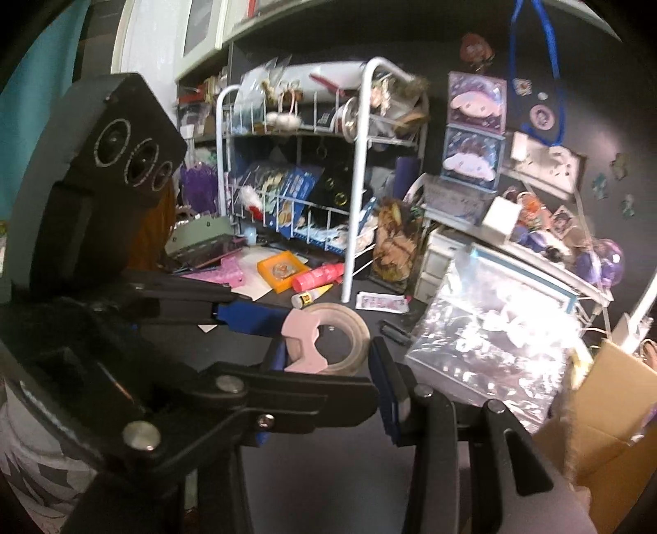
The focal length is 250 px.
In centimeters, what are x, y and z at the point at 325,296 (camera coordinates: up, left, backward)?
(-3.2, 0.4, -41.6)

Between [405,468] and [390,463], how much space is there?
1.6cm

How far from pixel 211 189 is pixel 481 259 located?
0.616 m

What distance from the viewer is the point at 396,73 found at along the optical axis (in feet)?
0.872

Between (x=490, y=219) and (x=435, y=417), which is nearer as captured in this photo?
(x=435, y=417)

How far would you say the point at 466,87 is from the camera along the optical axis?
0.782 feet

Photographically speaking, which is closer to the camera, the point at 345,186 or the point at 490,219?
the point at 490,219

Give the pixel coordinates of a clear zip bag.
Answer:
(493, 341)

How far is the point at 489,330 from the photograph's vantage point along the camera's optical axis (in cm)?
26.4

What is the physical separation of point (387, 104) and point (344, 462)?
0.435m

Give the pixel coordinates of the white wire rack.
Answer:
(353, 185)

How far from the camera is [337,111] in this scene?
0.955ft

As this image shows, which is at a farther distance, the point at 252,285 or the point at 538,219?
the point at 252,285

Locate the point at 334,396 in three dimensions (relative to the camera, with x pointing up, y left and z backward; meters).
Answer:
(-0.034, -0.002, -0.066)

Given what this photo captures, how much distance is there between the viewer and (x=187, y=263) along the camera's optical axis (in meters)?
0.376

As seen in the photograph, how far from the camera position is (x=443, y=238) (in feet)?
1.141

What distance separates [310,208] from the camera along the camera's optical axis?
386mm

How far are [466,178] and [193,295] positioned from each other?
358 millimetres

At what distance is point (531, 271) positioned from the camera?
26.1cm
